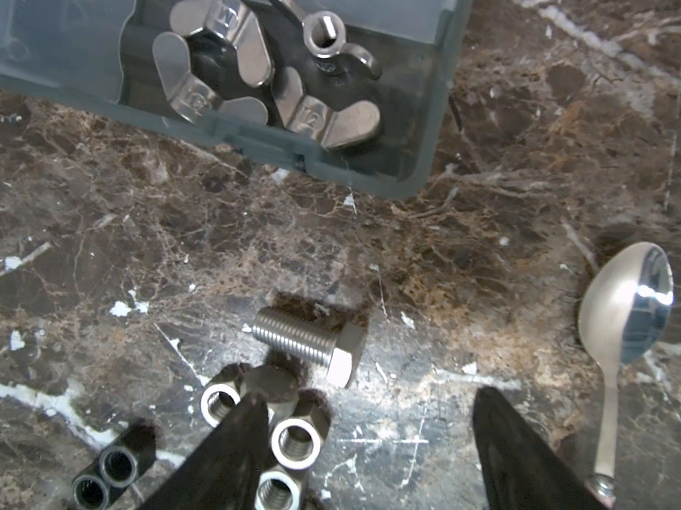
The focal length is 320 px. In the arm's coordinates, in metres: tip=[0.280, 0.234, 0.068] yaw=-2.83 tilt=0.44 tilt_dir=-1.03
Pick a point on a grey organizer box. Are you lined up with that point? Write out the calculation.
Grey organizer box: at (386, 166)
Where the gripper would land: (382, 333)
Error right in the image ~ 0.003 m
Error up in the image ~ 0.075 m
Image right, in the arm's axes = (cos(yaw), sin(yaw)) = (cos(-2.83), sin(-2.83)) = (-0.952, -0.307)
Image up, in the arm's axes = (-sin(yaw), cos(yaw)) = (0.307, -0.952)
Move = error right * image right + error up * image up = 0.003 * (-0.952, -0.307) + 0.075 * (0.307, -0.952) = (0.020, -0.072) m
New position = tip + move = (0.280, 0.234) + (0.020, -0.072) = (0.300, 0.162) m
Length of the move = sqrt(0.020**2 + (-0.072)**2) = 0.075 m
Lined up (within 0.02 m)? 0.075 >= 0.02, so no
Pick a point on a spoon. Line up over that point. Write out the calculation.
Spoon: at (626, 304)
Where the gripper would land: (382, 333)
Error right in the image ~ 0.099 m
Error up in the image ~ 0.020 m
Image right, in the arm's axes = (cos(yaw), sin(yaw)) = (cos(-2.83), sin(-2.83)) = (-0.952, -0.307)
Image up, in the arm's axes = (-sin(yaw), cos(yaw)) = (0.307, -0.952)
Move = error right * image right + error up * image up = 0.099 * (-0.952, -0.307) + 0.020 * (0.307, -0.952) = (-0.088, -0.049) m
New position = tip + move = (0.280, 0.234) + (-0.088, -0.049) = (0.192, 0.185) m
Length of the move = sqrt((-0.088)**2 + (-0.049)**2) = 0.101 m
Lined up before the move (within 0.02 m)? 0.101 >= 0.02, so no
